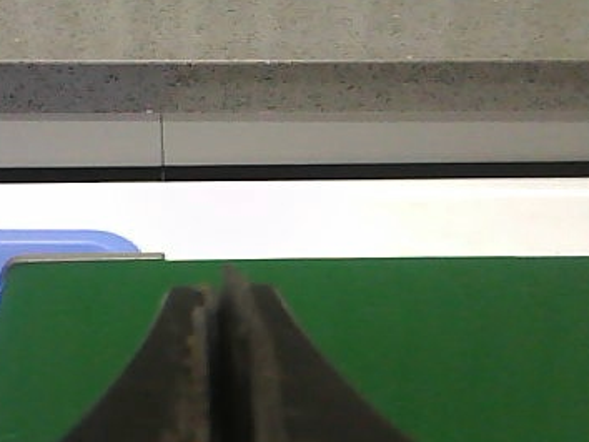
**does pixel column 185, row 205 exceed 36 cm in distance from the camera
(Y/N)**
Y

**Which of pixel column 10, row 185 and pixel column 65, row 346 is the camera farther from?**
pixel column 10, row 185

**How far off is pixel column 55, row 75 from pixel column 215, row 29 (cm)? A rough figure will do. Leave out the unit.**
12

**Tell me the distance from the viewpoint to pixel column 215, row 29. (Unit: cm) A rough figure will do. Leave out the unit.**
58

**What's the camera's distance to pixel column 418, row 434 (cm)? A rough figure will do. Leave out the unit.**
32

